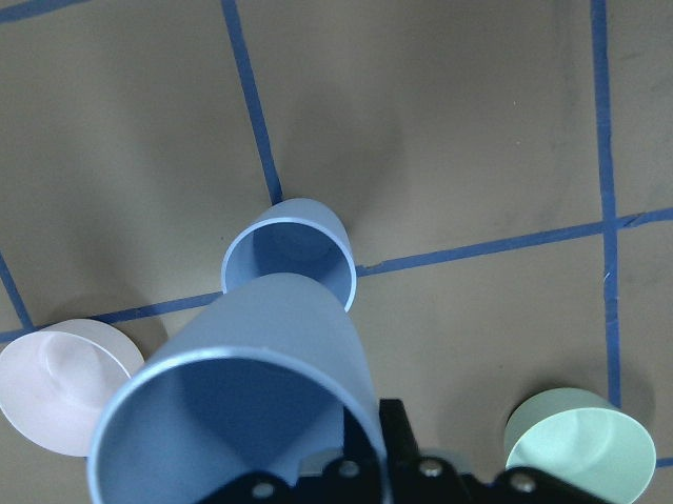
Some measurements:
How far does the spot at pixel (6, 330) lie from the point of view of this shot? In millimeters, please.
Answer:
About 423 millimeters
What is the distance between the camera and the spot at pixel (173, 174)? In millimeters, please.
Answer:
About 372 millimeters
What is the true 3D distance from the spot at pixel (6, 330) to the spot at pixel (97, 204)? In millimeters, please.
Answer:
About 151 millimeters
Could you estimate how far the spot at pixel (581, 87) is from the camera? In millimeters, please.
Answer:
About 339 millimeters
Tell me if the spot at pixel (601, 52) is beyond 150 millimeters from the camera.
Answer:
Yes
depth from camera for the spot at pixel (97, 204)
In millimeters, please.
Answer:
About 382 millimeters
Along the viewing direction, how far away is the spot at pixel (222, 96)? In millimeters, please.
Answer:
About 351 millimeters
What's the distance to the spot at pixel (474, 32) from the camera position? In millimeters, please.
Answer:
About 331 millimeters
